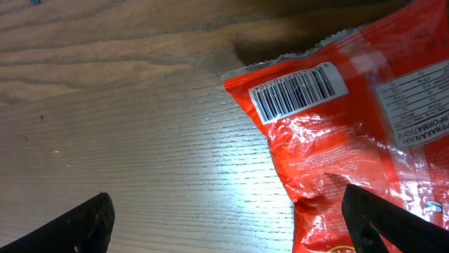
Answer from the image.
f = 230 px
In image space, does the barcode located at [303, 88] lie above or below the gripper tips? above
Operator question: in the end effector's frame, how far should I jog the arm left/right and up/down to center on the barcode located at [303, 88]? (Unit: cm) right 4.0cm, up 4.1cm
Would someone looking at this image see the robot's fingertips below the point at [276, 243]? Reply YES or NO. NO
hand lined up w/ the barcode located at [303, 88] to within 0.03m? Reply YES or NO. NO
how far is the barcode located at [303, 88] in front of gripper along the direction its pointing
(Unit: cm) 3.8cm
